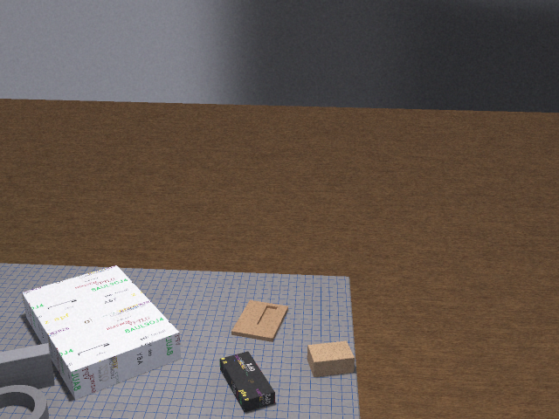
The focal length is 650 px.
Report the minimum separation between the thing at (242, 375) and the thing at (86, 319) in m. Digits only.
0.07
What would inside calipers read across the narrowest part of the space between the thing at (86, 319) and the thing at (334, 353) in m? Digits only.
0.20
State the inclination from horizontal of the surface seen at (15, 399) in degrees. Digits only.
90
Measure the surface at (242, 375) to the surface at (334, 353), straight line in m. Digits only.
0.15
